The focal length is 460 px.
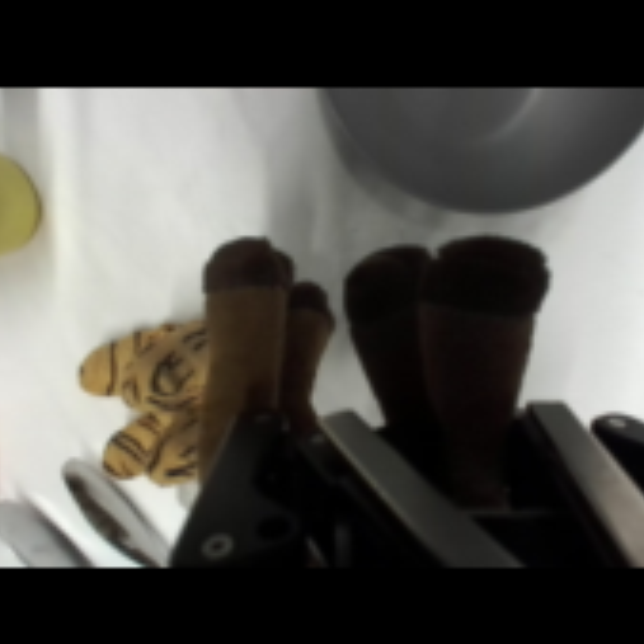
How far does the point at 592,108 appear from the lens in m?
0.235

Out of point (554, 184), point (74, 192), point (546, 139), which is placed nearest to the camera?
point (554, 184)

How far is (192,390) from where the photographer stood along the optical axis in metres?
0.241

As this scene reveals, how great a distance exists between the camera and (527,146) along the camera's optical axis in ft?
0.837

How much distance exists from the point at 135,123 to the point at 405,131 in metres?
0.152

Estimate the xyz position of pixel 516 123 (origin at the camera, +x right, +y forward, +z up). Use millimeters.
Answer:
(113, 263, 116)

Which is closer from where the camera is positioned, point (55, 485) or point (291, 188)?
point (291, 188)

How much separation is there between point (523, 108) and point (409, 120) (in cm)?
6.7

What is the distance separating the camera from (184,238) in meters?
0.284

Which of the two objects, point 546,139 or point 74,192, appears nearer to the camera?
point 546,139

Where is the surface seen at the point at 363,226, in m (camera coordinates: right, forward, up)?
(0.026, 0.283, 0.058)

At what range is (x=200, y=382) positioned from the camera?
0.799ft

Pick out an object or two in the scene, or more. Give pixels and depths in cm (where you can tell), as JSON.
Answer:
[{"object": "grey bowl", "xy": [493, 139], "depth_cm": 26.5}, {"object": "deer", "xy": [413, 348]}, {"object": "tan striped plush toy", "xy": [150, 398], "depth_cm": 21.4}]

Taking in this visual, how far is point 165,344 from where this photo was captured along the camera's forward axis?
0.233 m

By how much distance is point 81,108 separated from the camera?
0.269 m

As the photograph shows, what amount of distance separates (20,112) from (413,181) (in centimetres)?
21.7

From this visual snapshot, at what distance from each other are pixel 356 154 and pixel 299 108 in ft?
0.133

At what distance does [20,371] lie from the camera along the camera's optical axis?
303 millimetres
